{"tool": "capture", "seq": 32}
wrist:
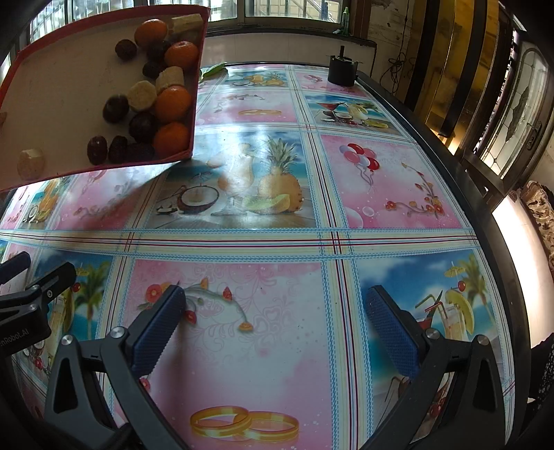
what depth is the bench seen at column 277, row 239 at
13.1 centimeters

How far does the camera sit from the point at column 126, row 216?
14.0 centimeters

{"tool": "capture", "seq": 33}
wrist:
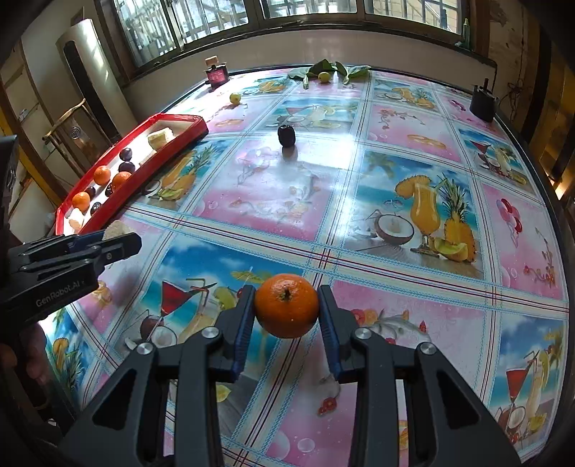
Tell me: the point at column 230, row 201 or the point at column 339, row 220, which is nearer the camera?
the point at column 339, row 220

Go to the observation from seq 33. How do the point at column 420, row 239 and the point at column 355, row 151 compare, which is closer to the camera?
the point at column 420, row 239

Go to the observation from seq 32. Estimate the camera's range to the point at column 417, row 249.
12.6 centimeters

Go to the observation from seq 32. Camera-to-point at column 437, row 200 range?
15.6 centimeters

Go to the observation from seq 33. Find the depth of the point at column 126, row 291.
16.1 centimeters

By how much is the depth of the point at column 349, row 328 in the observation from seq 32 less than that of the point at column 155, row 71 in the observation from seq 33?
98.1 centimeters

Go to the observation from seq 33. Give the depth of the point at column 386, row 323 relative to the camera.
12.0 centimeters

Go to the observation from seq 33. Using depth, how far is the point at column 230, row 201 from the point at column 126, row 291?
13.3 centimeters

